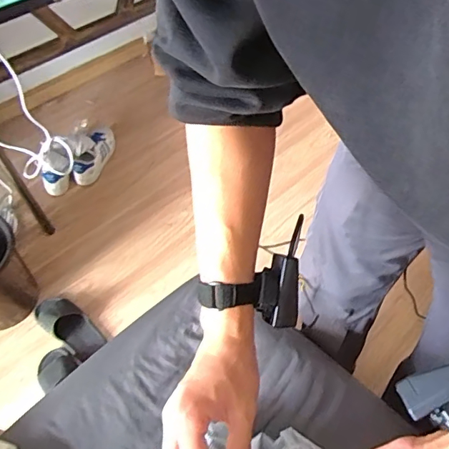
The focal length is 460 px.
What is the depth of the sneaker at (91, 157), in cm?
170.2
